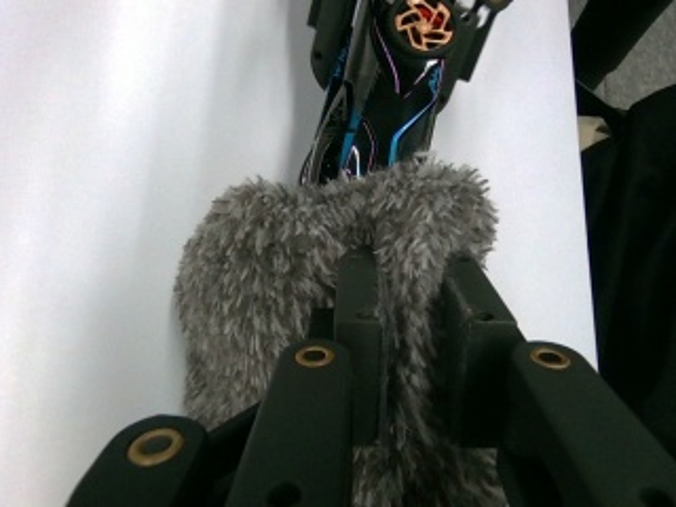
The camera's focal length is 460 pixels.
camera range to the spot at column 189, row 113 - 18.8 centimeters
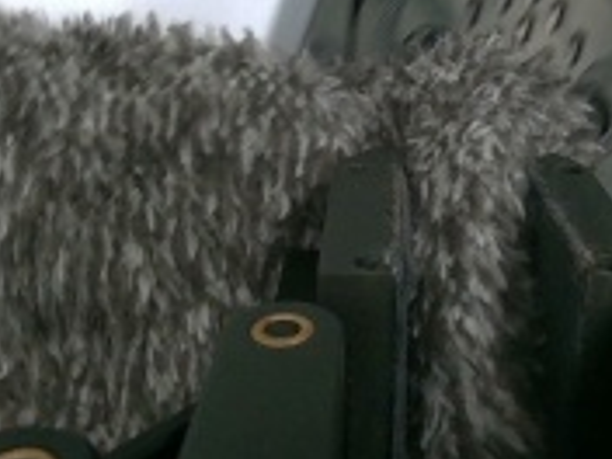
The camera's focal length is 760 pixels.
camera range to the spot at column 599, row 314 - 7.0 centimeters
